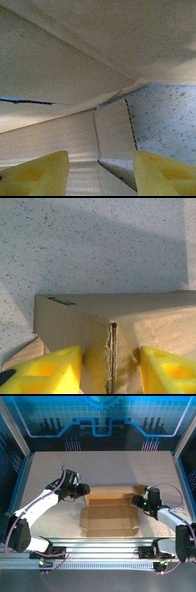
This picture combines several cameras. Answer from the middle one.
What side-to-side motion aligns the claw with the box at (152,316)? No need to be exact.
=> Right 3 centimeters
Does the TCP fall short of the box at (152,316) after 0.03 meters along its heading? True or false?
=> False
